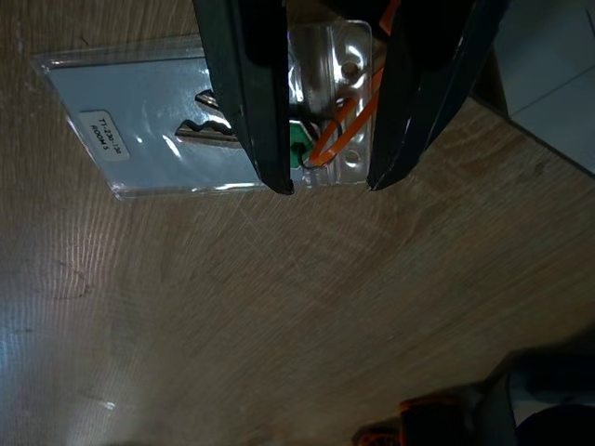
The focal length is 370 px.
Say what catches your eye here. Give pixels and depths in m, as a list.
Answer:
- keys (209,129): 0.142 m

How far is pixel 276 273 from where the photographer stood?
0.698 feet

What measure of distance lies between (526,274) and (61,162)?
23.6 centimetres

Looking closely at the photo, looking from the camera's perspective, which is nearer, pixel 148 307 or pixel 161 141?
pixel 161 141

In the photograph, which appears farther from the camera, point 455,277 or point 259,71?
point 455,277

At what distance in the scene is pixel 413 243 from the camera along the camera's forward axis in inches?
7.39

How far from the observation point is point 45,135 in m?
0.15

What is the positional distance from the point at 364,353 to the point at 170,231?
177 mm

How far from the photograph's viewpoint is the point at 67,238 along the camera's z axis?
199mm

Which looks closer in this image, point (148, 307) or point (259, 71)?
point (259, 71)

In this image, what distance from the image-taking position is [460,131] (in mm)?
140

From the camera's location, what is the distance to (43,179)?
167mm

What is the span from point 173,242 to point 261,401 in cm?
25.9

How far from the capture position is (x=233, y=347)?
11.42 inches

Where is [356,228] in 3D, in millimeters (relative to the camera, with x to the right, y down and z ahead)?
(29, -1, 181)

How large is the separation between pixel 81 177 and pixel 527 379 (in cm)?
31.7

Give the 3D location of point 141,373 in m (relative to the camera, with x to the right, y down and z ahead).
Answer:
(-0.145, 0.135, 0.346)

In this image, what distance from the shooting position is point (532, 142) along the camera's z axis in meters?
0.14
